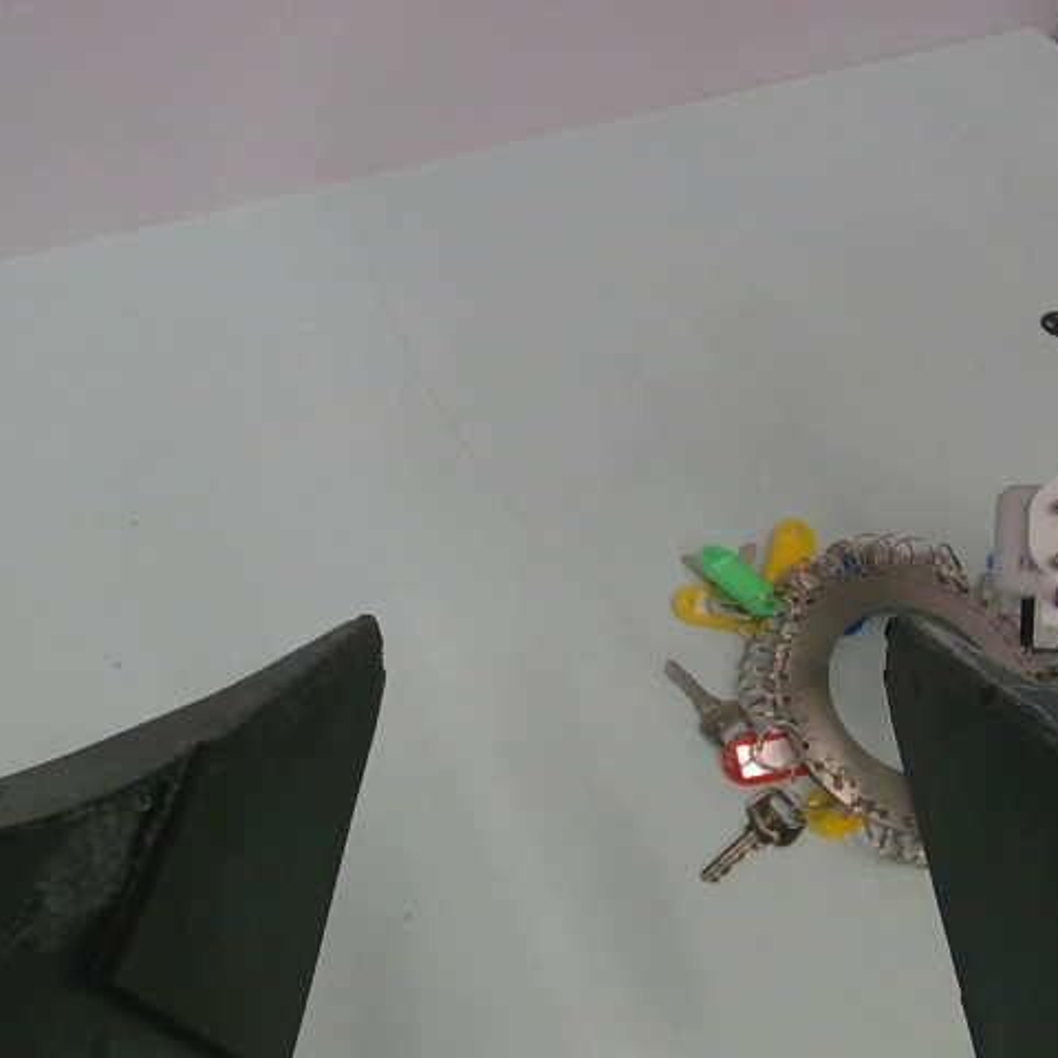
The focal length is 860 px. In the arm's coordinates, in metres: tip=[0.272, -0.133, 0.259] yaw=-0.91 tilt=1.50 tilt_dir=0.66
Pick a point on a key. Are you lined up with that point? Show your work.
Key: at (724, 717)
Spot straight below the gripper: (600, 928)
Error right in the image ≈ 0.057 m
Error up in the image ≈ 0.093 m
Image right, in the arm's axes = (cos(yaw), sin(yaw)) = (cos(-0.91), sin(-0.91)) = (0.614, -0.790)
Image up, in the arm's axes = (-sin(yaw), cos(yaw)) = (0.790, 0.614)
Move = error right × image right + error up × image up = 0.057 × (0.614, -0.790) + 0.093 × (0.790, 0.614) = (0.108, 0.012) m
New position = tip + move = (0.272, -0.133) + (0.108, 0.012) = (0.380, -0.121) m
Distance to move = √(0.108² + 0.012²) = 0.109 m
Lined up (within 0.02 m)? 0.109 ≥ 0.02, so no
